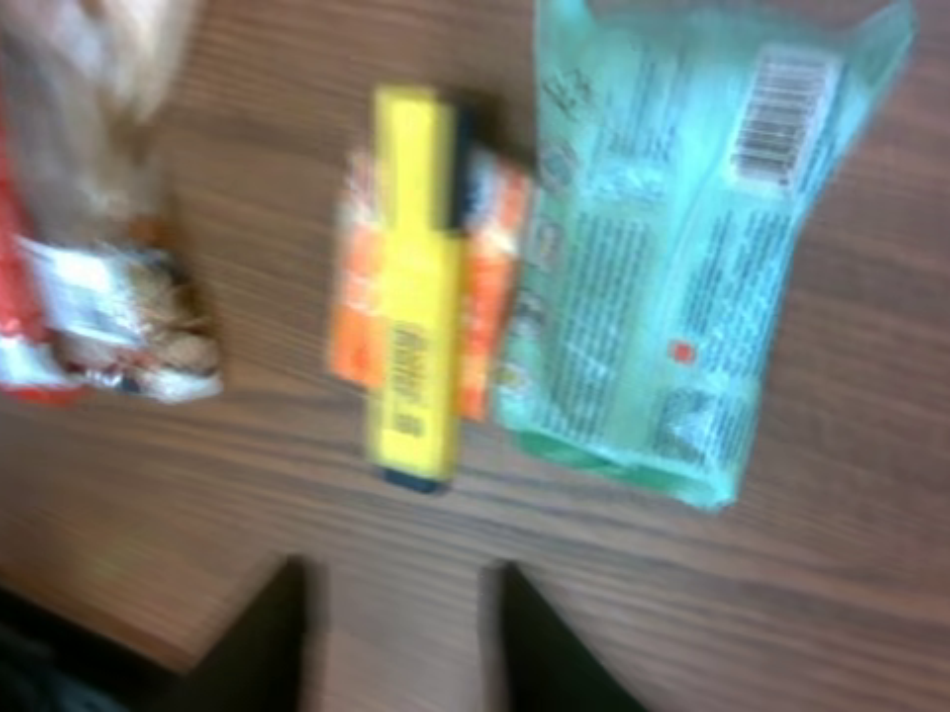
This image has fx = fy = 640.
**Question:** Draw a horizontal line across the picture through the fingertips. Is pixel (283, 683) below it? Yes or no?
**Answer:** Yes

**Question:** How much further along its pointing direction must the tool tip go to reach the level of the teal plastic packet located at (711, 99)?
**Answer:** 8.7 cm

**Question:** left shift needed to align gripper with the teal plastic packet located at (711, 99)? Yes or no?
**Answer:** No

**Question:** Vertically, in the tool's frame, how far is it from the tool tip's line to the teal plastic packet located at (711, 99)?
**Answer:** 6.3 cm up

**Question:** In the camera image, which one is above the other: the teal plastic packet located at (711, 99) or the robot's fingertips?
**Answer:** The teal plastic packet located at (711, 99)

